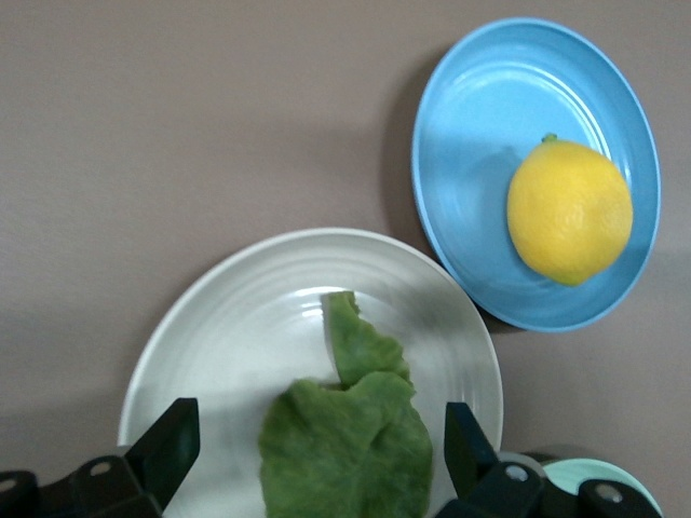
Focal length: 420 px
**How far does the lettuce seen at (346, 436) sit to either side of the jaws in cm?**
right: 0.9 cm

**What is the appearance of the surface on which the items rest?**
The items rest on a plain, smooth, greyish-brown surface.

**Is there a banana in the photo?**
No, there is not.

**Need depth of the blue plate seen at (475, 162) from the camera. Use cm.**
26.7 cm

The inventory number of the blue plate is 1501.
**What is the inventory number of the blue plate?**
1501

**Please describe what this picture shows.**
The picture shows a yellow lemon on a blue plate and a green leaf on a white plate, with black gripper fingers and part of a pale green object at the lower edge.

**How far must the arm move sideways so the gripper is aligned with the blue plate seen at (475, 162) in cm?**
right: 9.1 cm

